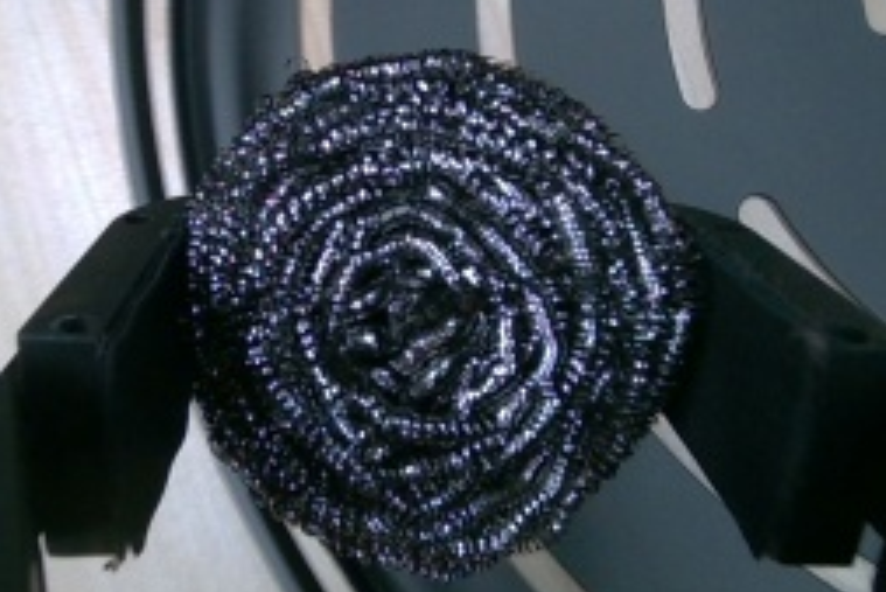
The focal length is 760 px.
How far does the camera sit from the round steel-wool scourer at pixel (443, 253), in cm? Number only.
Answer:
6.7
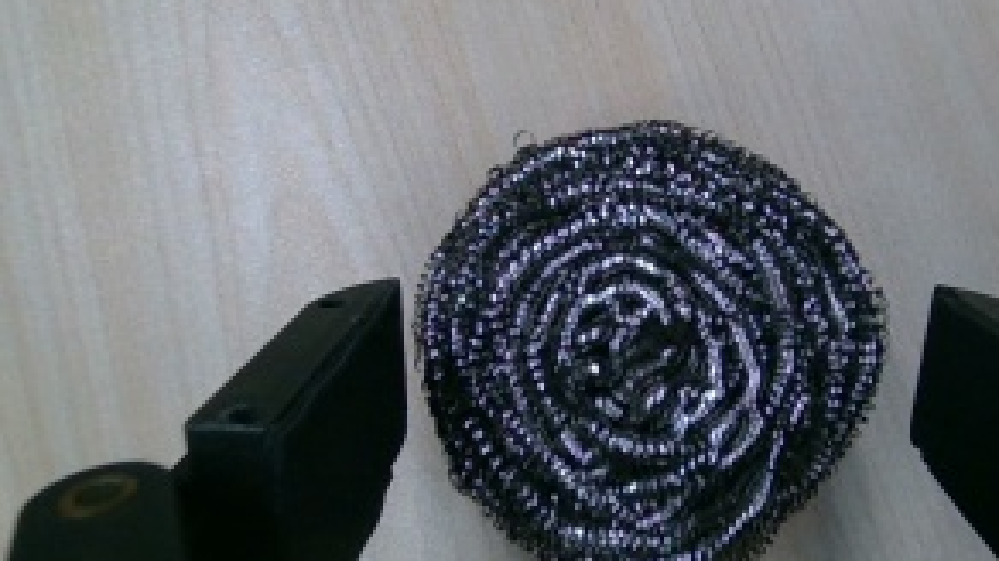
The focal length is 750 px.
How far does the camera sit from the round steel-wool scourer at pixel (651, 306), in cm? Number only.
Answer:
8.7
